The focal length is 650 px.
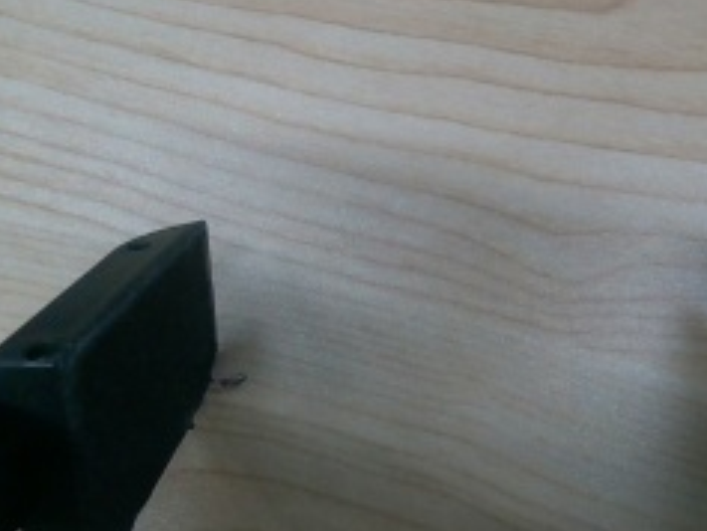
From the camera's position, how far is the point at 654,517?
0.317 ft

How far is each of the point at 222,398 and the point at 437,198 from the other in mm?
50

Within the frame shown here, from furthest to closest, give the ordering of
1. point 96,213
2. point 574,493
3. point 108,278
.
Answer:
point 96,213 → point 574,493 → point 108,278

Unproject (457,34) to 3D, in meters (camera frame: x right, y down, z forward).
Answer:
(0.021, -0.047, 0.128)

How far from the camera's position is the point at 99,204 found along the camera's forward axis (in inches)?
4.83

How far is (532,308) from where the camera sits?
108 mm

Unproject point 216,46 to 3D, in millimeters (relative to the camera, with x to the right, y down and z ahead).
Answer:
(-28, -45, 133)

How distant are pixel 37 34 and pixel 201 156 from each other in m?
0.049

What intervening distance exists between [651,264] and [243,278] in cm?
7.1

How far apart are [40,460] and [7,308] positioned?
62mm

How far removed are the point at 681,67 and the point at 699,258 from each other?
40mm

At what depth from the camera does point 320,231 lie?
0.381ft

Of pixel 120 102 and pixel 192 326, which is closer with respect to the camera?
pixel 192 326

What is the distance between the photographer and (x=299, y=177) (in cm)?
12.0

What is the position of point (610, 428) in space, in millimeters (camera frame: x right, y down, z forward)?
(41, 26, 101)

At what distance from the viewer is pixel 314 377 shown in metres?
0.109

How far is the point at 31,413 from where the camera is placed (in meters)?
0.064

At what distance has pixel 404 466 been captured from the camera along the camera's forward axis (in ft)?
0.338

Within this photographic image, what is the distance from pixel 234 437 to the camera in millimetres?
108

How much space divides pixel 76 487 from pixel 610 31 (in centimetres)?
12.0

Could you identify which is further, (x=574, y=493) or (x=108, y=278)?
(x=574, y=493)

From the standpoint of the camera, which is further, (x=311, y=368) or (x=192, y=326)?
(x=311, y=368)

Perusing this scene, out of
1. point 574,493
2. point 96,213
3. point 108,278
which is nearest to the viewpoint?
point 108,278
